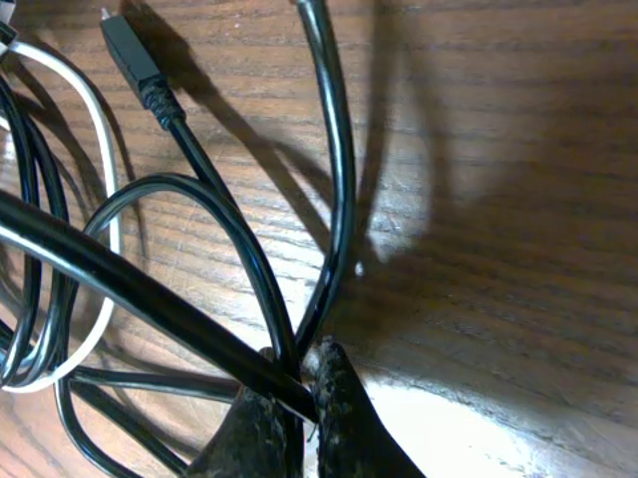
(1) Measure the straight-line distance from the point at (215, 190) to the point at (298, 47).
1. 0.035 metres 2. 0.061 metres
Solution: 1.
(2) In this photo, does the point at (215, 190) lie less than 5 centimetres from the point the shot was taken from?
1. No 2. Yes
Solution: 1.
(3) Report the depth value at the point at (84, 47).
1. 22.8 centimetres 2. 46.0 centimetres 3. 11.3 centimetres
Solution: 3.
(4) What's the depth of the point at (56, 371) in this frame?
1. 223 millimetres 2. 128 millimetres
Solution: 2.
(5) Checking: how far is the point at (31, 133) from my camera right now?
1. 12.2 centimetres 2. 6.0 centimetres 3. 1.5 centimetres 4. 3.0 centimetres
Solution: 1.
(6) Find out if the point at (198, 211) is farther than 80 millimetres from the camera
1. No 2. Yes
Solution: 2.
